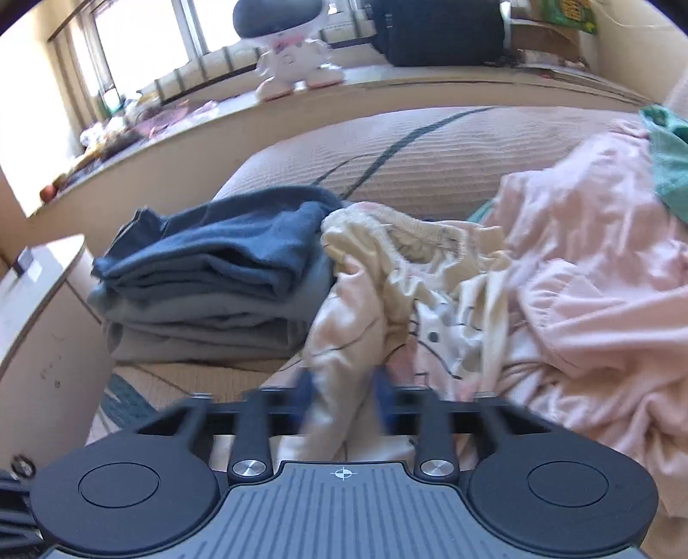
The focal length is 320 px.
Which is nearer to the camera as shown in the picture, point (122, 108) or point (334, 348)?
point (334, 348)

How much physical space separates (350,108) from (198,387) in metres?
0.566

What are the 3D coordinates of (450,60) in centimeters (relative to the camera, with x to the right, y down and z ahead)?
(27.5, -62.2, 63.8)

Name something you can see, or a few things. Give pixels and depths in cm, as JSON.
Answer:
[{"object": "pink garment", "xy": [594, 275], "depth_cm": 15.1}]

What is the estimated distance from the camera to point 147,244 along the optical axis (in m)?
0.320

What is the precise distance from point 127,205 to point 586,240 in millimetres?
1079

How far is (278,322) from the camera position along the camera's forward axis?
0.811ft

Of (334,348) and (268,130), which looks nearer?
(334,348)

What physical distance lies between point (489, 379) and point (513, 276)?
89 millimetres

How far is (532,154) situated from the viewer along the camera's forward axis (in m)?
0.297

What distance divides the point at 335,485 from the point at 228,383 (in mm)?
200

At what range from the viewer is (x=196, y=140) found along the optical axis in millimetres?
643

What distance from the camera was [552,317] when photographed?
0.140m

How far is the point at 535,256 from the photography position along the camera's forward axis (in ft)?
0.653

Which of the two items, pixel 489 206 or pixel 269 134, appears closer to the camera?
pixel 489 206

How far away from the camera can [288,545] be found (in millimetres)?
39

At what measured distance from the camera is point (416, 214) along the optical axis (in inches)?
12.77

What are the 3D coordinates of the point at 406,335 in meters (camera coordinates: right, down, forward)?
(0.032, 0.019, 0.164)
